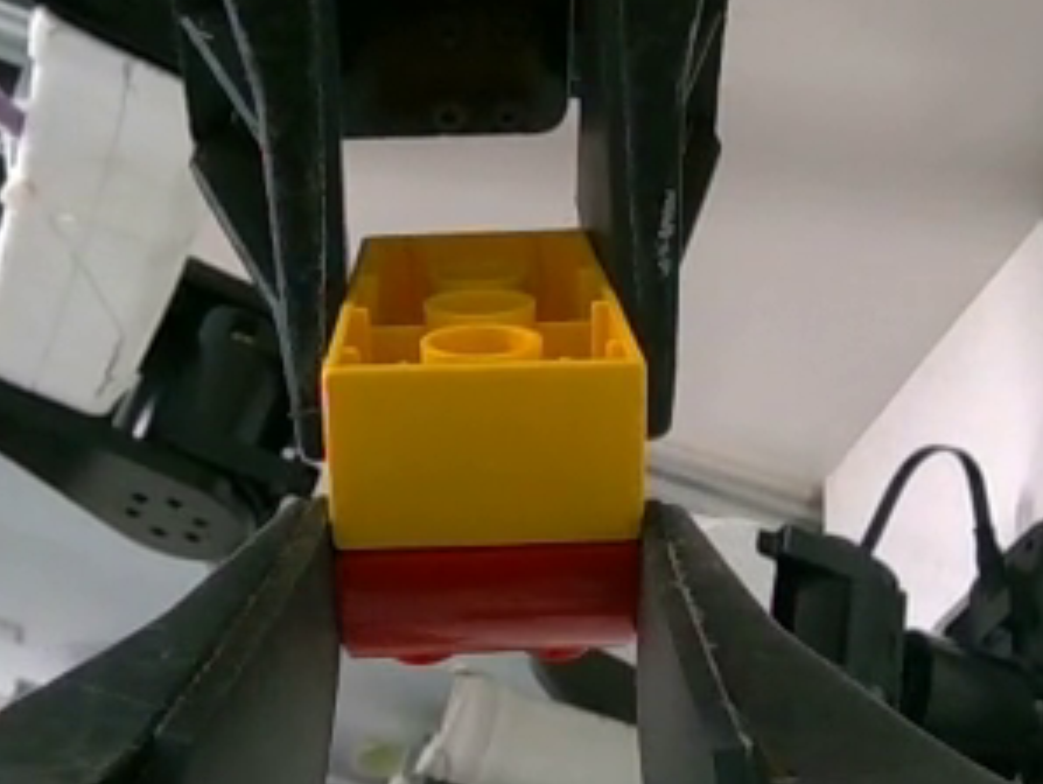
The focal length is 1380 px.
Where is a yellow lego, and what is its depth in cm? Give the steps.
Pixel: (484, 365)
Opposite edges: (323, 396), (642, 385)
Size in the image = √((642 − 323)² + (396 − 385)²) = 319 px
True size ≈ 3.1 cm
Distance = focal length × true size / size in the image = 1380 × 3.1 / 319 = 13.4 cm
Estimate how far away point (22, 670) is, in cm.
307.9
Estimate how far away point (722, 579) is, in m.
0.117
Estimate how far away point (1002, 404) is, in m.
0.727
